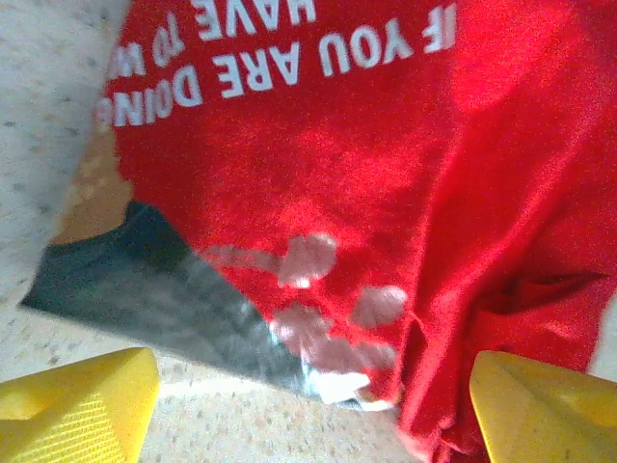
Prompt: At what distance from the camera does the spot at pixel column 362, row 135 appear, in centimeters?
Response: Estimated at 9.4 cm.

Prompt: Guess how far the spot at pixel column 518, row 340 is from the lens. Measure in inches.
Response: Close to 7.0 in.

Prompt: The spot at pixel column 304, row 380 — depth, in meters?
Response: Roughly 0.137 m.

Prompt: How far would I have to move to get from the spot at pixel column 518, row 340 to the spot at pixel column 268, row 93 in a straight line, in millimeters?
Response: Roughly 166 mm in a straight line.

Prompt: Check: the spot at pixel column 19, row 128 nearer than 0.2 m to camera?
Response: Yes.

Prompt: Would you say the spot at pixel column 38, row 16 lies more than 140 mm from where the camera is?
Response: No.

